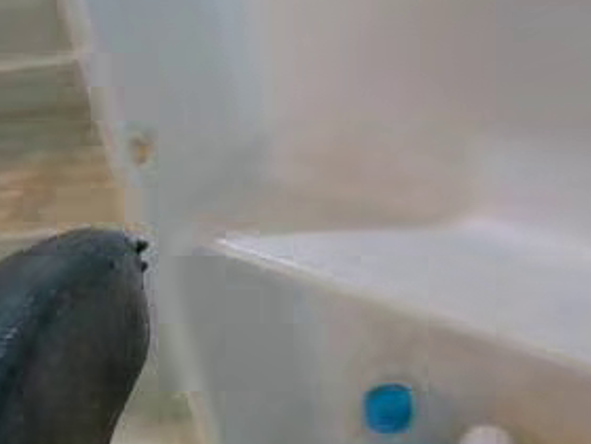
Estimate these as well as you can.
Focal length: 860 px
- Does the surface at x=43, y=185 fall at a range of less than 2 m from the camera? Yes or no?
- yes
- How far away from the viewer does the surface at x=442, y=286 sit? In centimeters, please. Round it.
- I'd estimate 41 cm.
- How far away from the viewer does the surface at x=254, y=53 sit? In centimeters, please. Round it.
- Around 47 cm.
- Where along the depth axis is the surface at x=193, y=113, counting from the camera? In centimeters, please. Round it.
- It's roughly 48 cm from the lens.
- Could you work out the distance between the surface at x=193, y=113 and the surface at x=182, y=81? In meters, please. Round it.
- Estimated: 0.02 m.
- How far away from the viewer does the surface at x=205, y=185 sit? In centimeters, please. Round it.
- 50 cm or so.
